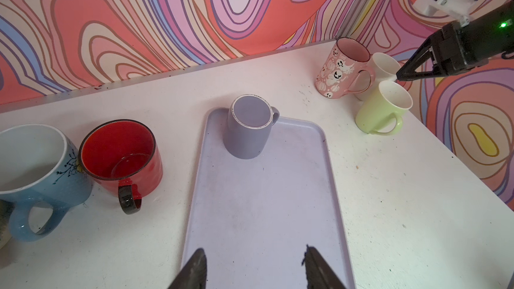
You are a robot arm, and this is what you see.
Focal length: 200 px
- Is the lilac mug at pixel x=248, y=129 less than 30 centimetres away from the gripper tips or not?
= yes
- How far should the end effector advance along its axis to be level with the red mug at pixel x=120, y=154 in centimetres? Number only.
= 22.6
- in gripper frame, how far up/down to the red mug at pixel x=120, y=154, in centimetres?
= down: 6.7
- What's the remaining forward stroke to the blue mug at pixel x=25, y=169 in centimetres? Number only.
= 16.1
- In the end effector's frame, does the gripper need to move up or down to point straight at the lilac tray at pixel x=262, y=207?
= down
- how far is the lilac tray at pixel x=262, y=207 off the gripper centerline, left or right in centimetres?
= right: 1.5
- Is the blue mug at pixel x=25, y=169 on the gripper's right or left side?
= left
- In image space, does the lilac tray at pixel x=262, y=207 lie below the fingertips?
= no
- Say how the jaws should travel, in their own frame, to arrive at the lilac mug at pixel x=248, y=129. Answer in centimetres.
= left: 0.8, then down: 3.6, then forward: 24.4
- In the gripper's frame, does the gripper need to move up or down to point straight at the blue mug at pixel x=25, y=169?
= down
